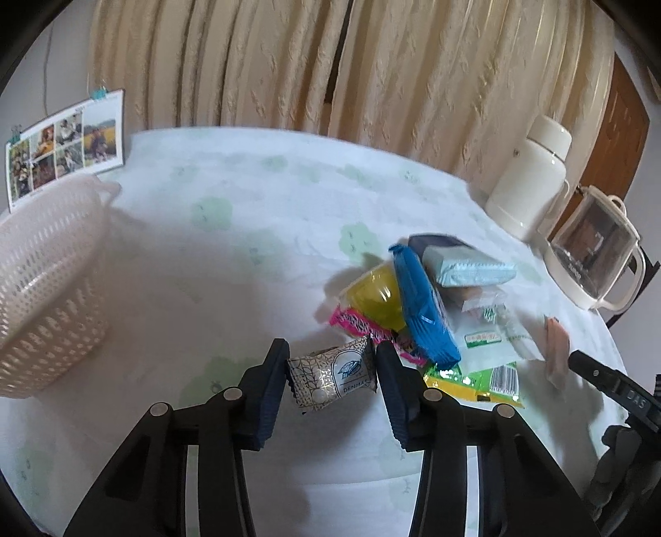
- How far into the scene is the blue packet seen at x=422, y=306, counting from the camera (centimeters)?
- 12.8 centimeters
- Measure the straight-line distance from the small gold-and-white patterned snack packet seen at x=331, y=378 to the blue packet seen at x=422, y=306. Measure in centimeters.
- 6.0 centimeters
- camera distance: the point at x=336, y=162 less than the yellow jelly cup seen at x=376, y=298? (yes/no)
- no
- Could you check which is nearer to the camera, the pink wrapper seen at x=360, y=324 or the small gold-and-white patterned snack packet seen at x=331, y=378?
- the small gold-and-white patterned snack packet
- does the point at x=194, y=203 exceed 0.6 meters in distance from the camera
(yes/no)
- no
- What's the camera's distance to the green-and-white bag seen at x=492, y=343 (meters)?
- 0.148 meters
